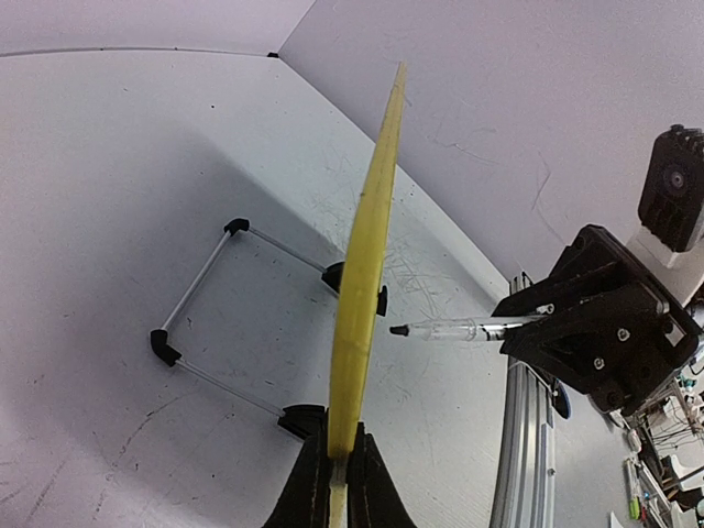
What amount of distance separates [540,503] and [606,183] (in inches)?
23.69

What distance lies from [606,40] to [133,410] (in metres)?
0.878

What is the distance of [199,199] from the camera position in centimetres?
32.6

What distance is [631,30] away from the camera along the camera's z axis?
0.481m

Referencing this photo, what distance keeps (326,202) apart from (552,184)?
1.619 ft

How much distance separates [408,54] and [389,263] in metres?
0.485

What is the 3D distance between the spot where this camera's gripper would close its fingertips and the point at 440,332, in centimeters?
6.2

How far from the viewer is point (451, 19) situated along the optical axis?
2.059 feet

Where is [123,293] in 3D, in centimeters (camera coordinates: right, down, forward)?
(-14.8, 2.4, 22.3)

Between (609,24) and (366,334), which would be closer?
(366,334)

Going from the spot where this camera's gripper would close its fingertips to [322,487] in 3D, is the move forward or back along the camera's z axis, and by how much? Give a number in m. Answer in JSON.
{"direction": "back", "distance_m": 0.025}

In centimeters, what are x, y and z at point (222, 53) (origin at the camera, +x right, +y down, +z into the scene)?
(-21.6, -36.6, 58.2)

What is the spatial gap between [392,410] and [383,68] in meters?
0.671

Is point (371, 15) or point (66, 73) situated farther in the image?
point (371, 15)

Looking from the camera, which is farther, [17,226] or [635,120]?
[635,120]

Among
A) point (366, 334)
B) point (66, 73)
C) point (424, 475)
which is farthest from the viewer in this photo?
point (66, 73)

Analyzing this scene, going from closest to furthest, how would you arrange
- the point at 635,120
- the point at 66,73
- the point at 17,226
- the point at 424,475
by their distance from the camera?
1. the point at 17,226
2. the point at 424,475
3. the point at 66,73
4. the point at 635,120

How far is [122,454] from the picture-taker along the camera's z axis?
160mm

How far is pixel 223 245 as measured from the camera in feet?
1.017

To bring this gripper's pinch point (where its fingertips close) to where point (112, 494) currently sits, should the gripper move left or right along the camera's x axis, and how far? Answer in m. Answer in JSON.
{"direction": "left", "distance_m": 0.120}

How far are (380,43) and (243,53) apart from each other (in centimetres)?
28.6

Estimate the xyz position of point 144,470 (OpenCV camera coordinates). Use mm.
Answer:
(-108, 117, 162)

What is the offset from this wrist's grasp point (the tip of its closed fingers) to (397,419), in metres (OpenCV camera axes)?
(0.048, 0.092, 0.214)

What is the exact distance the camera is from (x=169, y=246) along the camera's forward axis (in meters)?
0.272

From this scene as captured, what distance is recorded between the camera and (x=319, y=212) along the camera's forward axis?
17.23 inches

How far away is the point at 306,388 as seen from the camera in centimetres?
27.1

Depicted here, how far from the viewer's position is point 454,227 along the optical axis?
719 millimetres
